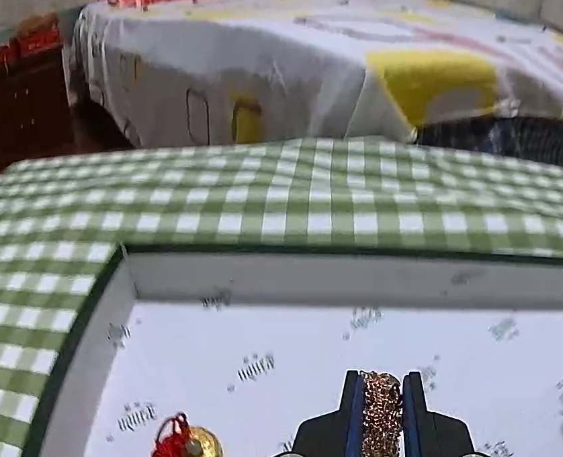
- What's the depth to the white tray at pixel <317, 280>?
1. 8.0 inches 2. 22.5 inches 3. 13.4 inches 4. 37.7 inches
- 1.
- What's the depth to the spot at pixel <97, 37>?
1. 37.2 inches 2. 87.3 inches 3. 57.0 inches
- 3.
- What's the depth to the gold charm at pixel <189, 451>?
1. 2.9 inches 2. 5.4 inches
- 2.
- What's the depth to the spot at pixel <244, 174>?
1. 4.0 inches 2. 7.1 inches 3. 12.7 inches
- 3.
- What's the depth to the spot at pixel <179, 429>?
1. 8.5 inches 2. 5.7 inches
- 2.
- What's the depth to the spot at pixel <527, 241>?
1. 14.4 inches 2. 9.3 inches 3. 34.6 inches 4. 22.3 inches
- 2.
